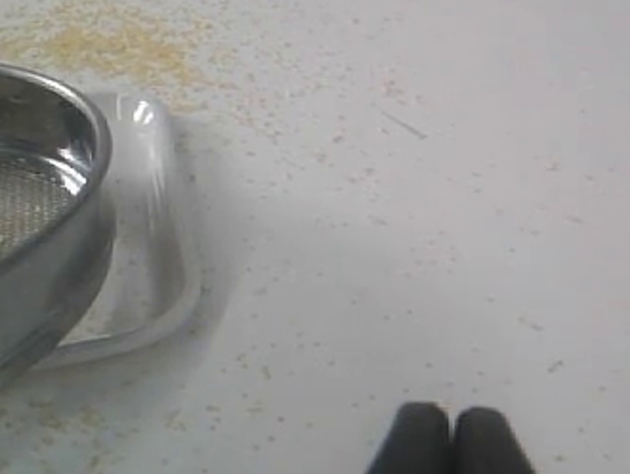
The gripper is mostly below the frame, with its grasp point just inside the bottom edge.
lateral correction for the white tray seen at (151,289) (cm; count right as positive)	-11.8
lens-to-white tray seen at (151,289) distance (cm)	38.2
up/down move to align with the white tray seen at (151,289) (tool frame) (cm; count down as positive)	8.8
